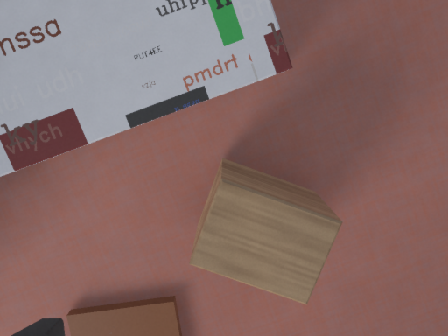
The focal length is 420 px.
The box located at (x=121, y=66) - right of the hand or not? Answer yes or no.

no

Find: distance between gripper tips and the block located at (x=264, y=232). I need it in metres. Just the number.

0.102

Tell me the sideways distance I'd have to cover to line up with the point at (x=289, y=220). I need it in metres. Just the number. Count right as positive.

0.018

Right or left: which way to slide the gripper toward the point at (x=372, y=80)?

right

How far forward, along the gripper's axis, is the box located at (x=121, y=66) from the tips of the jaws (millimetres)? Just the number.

108

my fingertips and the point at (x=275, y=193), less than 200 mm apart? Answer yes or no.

yes

